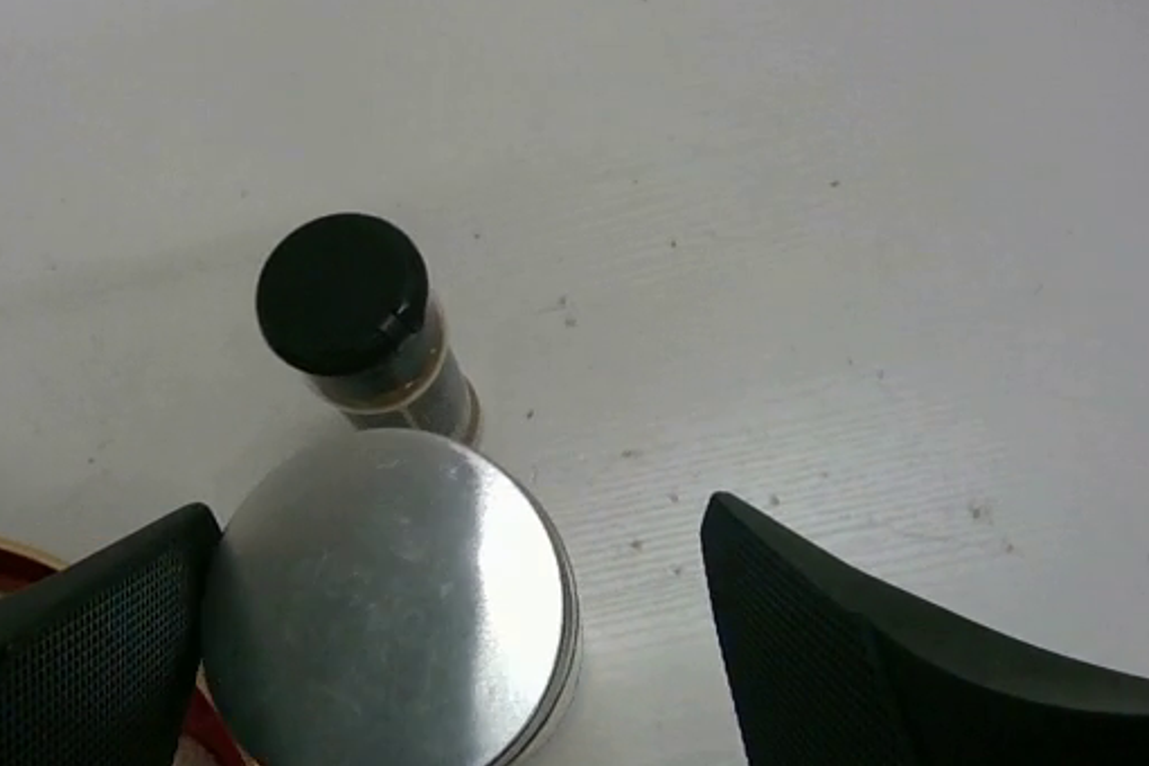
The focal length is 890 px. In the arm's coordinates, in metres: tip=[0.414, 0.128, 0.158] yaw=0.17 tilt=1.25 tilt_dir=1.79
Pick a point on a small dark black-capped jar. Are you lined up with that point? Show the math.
Small dark black-capped jar: at (345, 307)
Going straight down, the gripper lands at: (458, 519)
Error right in the image ≈ -0.031 m
Error up in the image ≈ 0.057 m
Image right, in the arm's axes = (cos(yaw), sin(yaw)) = (cos(0.17), sin(0.17)) = (0.986, 0.169)
Image up, in the arm's axes = (-sin(yaw), cos(yaw)) = (-0.169, 0.986)
Move = error right * image right + error up * image up = -0.031 * (0.986, 0.169) + 0.057 * (-0.169, 0.986) = (-0.040, 0.051) m
Target = tip + move = (0.414, 0.128) + (-0.040, 0.051) = (0.374, 0.179) m
Distance to move = sqrt((-0.040)^2 + 0.051^2) = 0.065 m
Lined up (within 0.02 m)? 0.065 >= 0.02, so no
